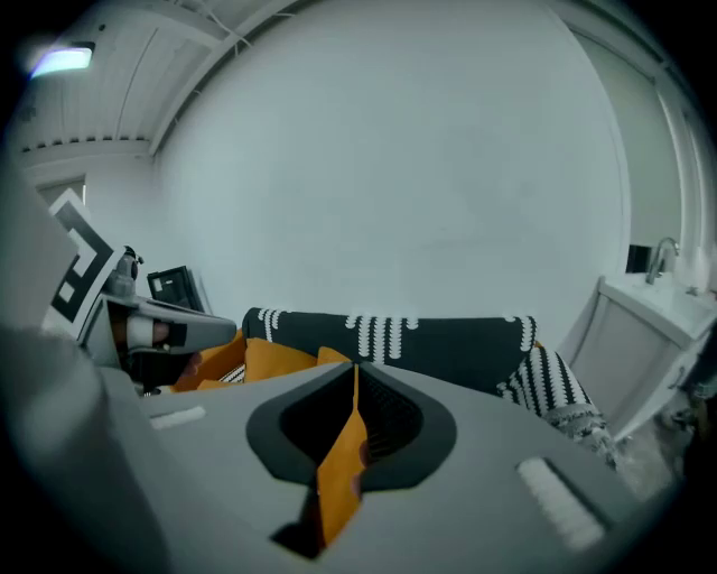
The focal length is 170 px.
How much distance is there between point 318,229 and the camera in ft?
2.369

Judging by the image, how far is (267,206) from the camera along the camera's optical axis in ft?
2.542

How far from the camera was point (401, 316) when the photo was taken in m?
0.722

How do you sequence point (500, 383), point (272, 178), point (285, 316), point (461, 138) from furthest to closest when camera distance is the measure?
point (285, 316), point (272, 178), point (500, 383), point (461, 138)

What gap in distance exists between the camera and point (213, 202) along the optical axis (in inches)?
35.75

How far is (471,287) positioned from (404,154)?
1.849ft

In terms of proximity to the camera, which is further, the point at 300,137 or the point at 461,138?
the point at 300,137

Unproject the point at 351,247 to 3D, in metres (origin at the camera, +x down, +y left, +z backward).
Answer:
(-0.150, 0.027, -0.701)

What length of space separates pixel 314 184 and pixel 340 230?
9.34 inches

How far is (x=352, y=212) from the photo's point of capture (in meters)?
0.652

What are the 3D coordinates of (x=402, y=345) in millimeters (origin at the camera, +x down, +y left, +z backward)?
(258, -185, -658)

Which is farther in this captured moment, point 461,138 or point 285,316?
point 285,316

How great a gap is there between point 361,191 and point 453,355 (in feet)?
2.461

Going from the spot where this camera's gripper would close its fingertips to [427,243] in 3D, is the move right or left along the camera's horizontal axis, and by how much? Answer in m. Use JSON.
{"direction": "right", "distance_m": 0.268}

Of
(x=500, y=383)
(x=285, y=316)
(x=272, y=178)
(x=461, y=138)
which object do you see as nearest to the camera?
(x=461, y=138)

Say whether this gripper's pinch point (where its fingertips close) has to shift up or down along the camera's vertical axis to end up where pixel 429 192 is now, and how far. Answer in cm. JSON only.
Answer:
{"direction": "up", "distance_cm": 37.9}

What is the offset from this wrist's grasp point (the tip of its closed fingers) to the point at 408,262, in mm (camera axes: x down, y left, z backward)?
(-132, -206, -539)

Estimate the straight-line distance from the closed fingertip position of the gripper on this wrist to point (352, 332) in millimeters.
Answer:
646

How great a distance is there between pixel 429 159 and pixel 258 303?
119.1 cm

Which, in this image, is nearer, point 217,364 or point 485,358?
point 485,358

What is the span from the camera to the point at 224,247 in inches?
38.66

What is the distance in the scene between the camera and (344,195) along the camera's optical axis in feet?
2.101

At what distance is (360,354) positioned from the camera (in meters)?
0.717

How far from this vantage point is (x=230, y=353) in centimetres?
82.9

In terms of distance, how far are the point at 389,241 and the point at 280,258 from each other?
56.5cm

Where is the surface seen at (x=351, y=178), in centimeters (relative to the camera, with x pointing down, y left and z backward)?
(-41.3, 2.5, -61.0)

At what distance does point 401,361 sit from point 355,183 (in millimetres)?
750
